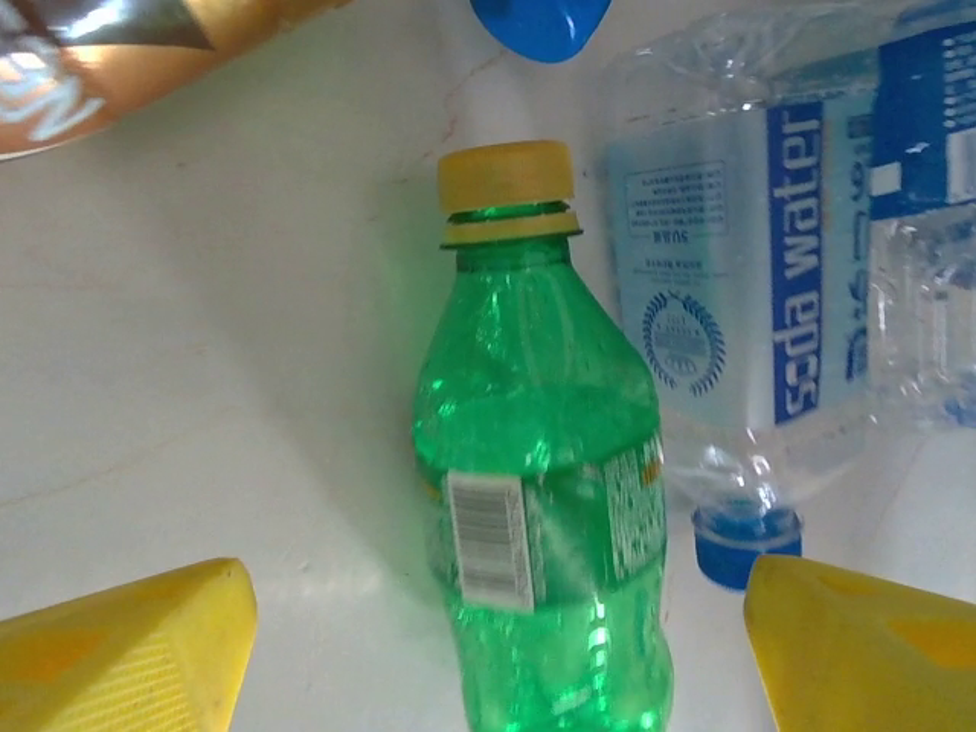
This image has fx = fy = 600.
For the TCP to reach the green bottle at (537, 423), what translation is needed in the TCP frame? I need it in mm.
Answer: right 8, up 9, forward 34
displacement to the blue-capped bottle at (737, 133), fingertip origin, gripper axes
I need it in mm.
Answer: right 53, up 61, forward 71
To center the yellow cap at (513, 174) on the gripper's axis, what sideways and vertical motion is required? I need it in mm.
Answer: right 3, up 54
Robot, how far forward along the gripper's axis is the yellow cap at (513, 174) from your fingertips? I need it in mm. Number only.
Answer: 56
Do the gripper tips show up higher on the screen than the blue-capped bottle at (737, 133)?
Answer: no
